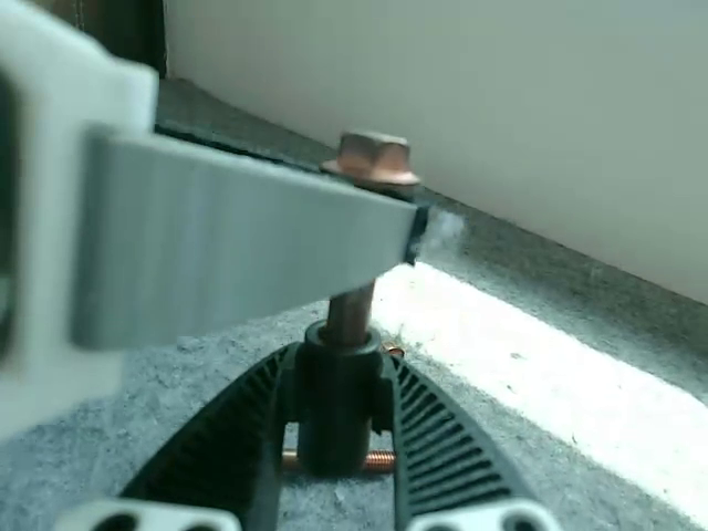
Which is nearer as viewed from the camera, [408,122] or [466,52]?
[466,52]

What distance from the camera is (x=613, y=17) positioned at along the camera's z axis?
1.212 feet

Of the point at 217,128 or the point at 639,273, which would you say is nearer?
the point at 639,273

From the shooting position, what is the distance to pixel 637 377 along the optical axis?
31.6 centimetres

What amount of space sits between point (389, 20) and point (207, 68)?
295mm

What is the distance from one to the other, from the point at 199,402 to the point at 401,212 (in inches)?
7.79

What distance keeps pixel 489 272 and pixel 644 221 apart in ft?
0.448

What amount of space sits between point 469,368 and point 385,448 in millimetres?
82

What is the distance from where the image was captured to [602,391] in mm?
301

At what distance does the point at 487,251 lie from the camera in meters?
0.426

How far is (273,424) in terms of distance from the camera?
0.315 ft

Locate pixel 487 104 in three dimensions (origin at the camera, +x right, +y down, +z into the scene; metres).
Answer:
(0.109, -0.146, 0.451)

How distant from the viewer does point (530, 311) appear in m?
0.361

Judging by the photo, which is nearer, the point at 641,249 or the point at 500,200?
the point at 641,249

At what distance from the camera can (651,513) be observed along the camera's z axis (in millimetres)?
235

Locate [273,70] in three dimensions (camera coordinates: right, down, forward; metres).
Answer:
(-0.110, -0.231, 0.590)

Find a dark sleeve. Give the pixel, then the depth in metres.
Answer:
(334, 404), 0.112 metres

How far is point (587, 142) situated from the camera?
41.3 centimetres
